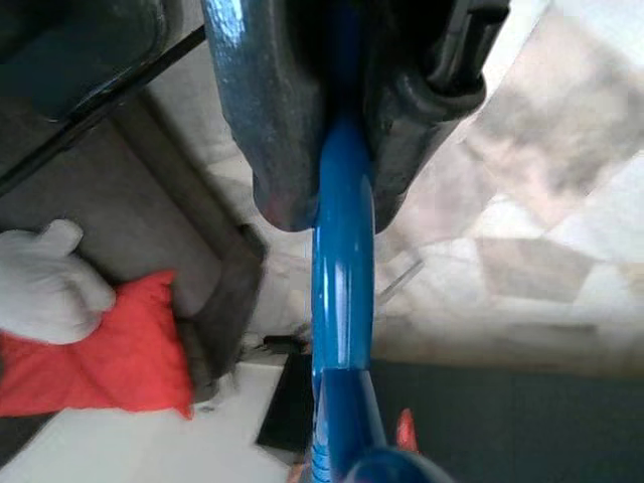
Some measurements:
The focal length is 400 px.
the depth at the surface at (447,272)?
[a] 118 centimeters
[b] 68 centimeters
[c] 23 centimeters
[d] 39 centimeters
[a] 118 centimeters
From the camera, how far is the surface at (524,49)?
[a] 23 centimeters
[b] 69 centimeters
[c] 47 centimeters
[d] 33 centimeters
[b] 69 centimeters
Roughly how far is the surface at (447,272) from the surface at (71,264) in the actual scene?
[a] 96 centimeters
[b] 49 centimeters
[a] 96 centimeters
